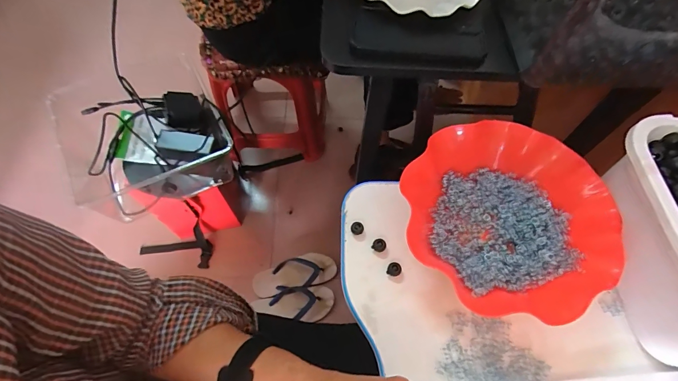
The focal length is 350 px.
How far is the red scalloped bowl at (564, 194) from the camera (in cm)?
40.1
